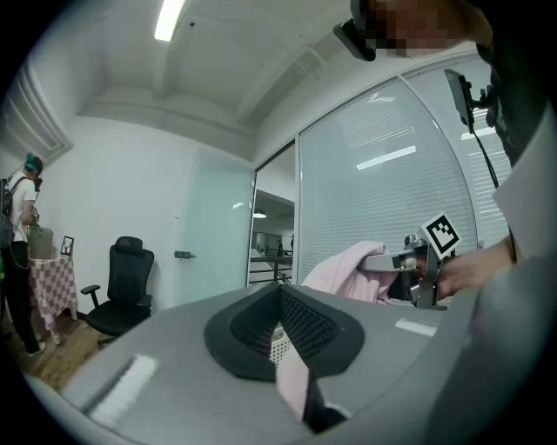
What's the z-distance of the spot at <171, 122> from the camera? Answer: 1.333 m
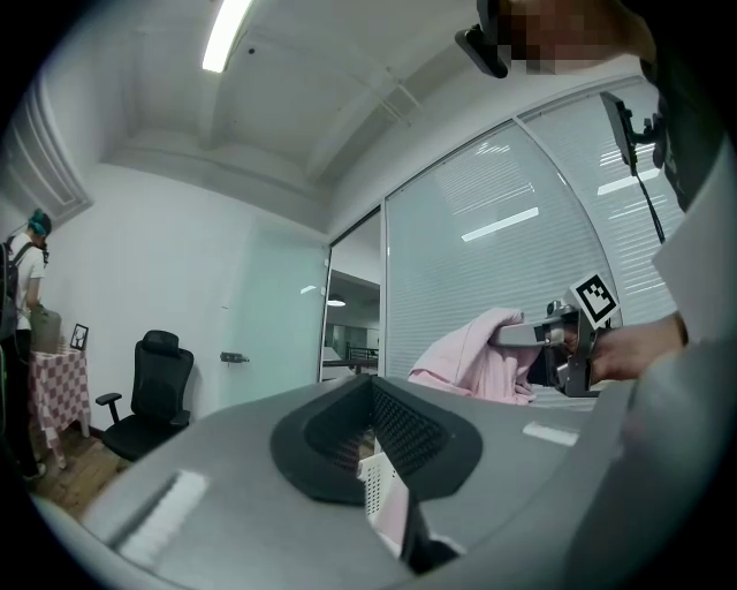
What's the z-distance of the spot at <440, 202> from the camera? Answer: 0.963 m
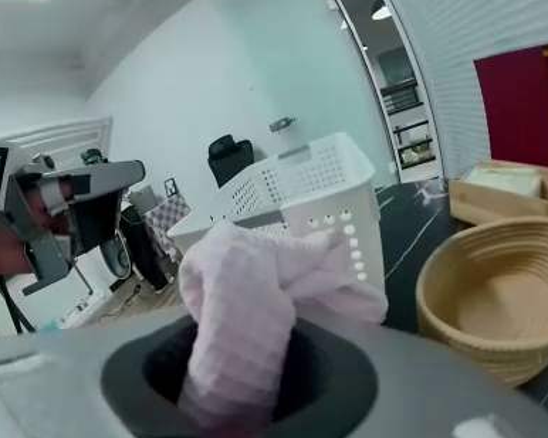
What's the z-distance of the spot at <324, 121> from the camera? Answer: 1.707 m
